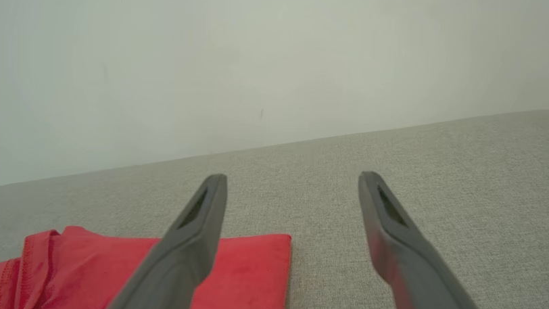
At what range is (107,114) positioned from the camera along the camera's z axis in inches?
26.62

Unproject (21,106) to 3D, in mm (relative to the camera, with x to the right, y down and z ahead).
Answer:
(-504, -95, 699)

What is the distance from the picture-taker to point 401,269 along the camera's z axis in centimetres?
7.5

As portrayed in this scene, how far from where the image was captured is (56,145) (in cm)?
72.3

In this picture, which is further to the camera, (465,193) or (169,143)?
(169,143)

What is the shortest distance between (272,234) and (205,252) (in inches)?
7.08

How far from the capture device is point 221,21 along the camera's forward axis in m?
0.574

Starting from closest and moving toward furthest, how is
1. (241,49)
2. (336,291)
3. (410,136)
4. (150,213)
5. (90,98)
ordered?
(336,291), (150,213), (410,136), (241,49), (90,98)

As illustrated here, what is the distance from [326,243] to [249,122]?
0.411 metres

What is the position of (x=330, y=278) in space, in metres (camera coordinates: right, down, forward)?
(0.040, 0.089, 0.230)

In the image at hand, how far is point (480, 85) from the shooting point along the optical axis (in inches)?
21.47

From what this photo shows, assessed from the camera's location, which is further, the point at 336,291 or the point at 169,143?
the point at 169,143

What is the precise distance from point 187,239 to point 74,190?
45.7 cm

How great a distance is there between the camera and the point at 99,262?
243 mm

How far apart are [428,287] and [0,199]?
0.614 meters

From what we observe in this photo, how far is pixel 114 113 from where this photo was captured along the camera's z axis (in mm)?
674

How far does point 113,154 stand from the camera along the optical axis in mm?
712
